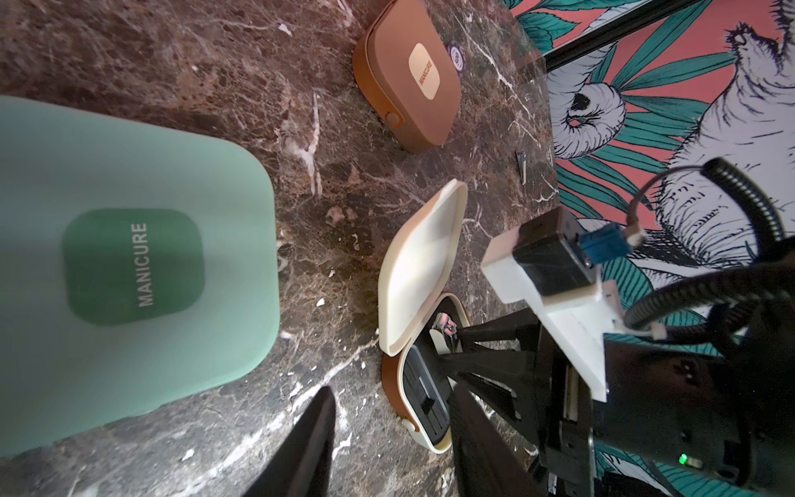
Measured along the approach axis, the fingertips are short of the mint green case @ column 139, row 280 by 0.03 metres.
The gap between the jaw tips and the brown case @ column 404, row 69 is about 0.23 metres.
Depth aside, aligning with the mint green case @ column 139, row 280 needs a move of 0.10 metres to the left and 0.03 metres up.
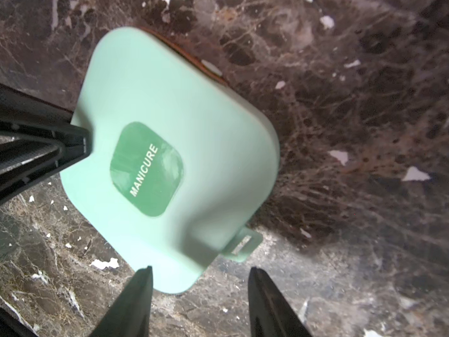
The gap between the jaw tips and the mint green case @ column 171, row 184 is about 0.04 metres.
